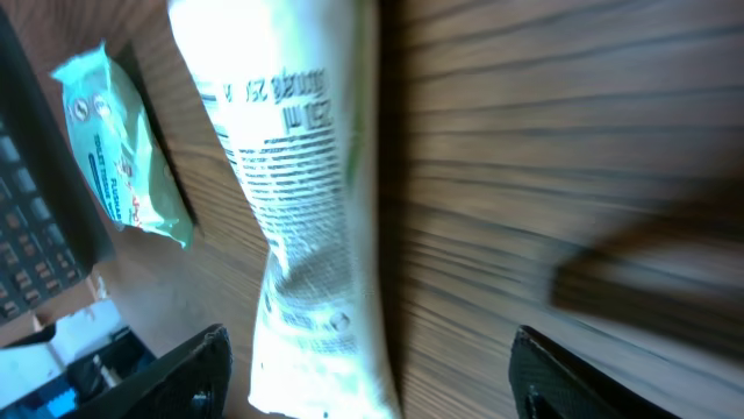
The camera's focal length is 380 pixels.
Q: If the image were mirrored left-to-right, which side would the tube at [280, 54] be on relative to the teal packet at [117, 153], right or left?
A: left
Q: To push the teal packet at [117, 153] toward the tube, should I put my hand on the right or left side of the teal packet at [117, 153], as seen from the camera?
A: left
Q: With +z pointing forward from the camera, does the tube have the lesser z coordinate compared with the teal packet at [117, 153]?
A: yes
